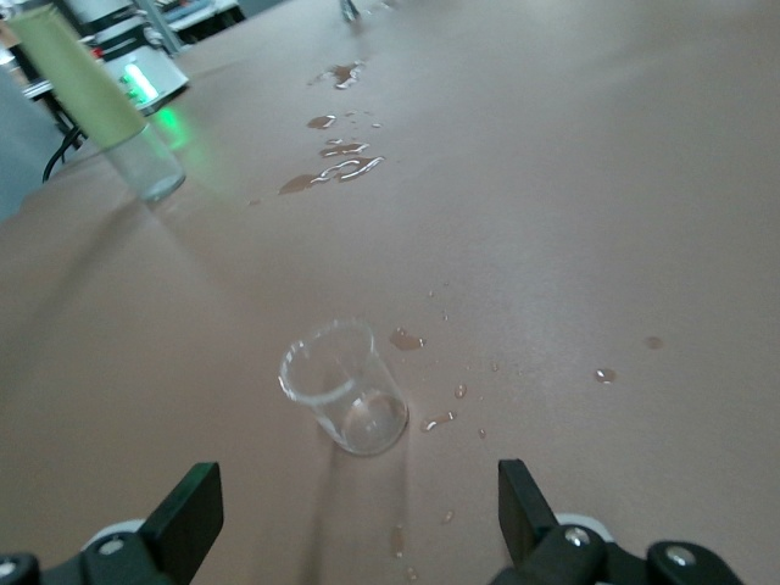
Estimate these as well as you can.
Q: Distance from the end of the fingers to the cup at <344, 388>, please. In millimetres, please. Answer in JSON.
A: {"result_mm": 101}
